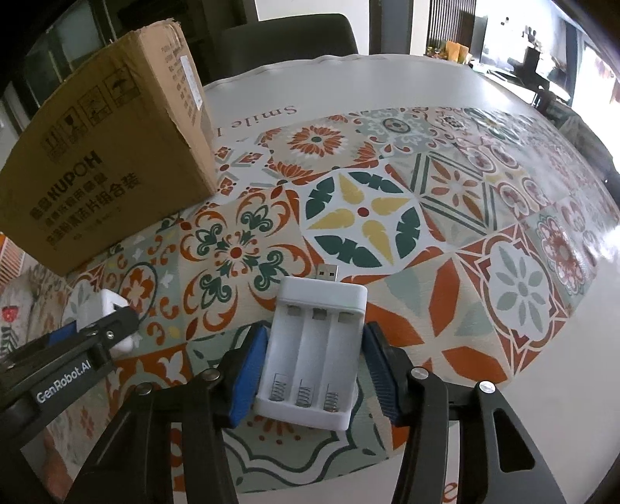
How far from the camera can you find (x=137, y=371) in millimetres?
121

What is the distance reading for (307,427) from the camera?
10.5cm

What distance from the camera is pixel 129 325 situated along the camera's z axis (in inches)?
4.86

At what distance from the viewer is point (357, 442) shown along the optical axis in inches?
3.89

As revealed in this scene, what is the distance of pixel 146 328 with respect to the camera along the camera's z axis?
134 mm

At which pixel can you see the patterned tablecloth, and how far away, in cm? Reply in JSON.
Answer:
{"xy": [388, 217], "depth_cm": 15.8}

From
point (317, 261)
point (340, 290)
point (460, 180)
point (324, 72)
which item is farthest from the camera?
point (324, 72)

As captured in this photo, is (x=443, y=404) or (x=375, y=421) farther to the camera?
(x=375, y=421)

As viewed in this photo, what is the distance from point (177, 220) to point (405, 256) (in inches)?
7.03

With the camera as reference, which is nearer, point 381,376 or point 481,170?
point 381,376

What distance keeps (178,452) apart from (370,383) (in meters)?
0.127

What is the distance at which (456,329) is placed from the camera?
12.0 cm

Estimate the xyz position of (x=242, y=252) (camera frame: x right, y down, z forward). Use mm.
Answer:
(-47, -10, 155)

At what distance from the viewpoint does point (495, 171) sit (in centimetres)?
17.8

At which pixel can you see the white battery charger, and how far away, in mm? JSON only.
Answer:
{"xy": [316, 349], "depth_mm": 113}

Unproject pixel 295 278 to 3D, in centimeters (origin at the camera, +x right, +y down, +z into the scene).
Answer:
(-1.0, 0.6, 12.4)

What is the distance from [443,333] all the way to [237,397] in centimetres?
11.3

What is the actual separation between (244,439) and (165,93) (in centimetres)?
20.2

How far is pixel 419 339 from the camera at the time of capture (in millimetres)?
121
